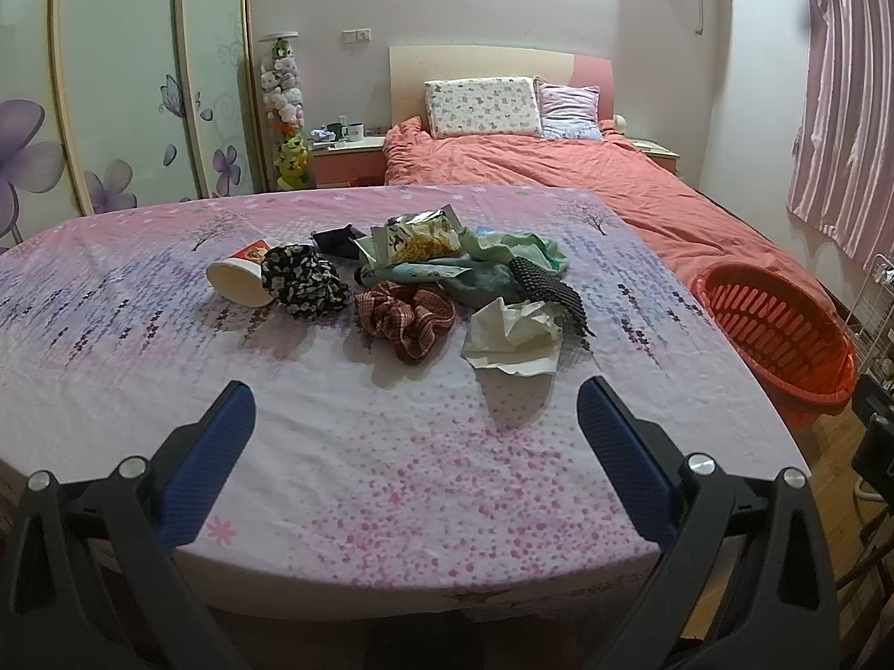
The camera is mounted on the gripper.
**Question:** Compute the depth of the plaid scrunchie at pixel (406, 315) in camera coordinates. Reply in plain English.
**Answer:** Along the camera's viewing axis, the plaid scrunchie at pixel (406, 315) is 30 centimetres out.

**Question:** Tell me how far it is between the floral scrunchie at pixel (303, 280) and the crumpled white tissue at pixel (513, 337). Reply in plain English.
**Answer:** The distance of the floral scrunchie at pixel (303, 280) from the crumpled white tissue is about 18 centimetres.

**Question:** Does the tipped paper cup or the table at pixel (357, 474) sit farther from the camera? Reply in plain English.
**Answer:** Between the tipped paper cup and the table, the greater distance from the camera belongs to the tipped paper cup.

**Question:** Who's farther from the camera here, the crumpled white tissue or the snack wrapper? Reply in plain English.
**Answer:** From the camera's viewpoint, the farther of the crumpled white tissue and the snack wrapper is the snack wrapper.

